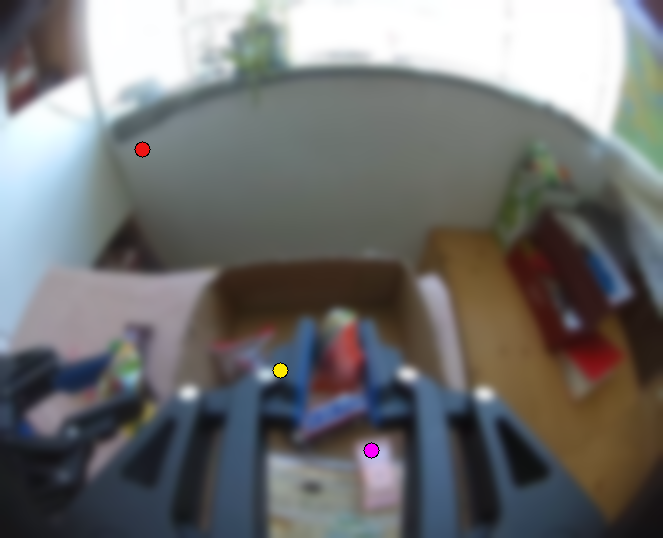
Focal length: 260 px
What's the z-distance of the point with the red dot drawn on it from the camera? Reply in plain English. Judging by eye, the point with the red dot drawn on it is 52.0 centimeters from the camera.
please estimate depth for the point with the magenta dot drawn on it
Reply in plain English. From where the picture was taken, the point with the magenta dot drawn on it is about 12.6 centimeters away.
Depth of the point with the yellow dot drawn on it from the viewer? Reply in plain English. From the lens, the point with the yellow dot drawn on it is about 8.1 centimeters away.
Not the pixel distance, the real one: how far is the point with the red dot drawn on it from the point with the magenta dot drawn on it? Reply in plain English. A string stretched from the point with the red dot drawn on it to the point with the magenta dot drawn on it would measure 80.9 centimeters.
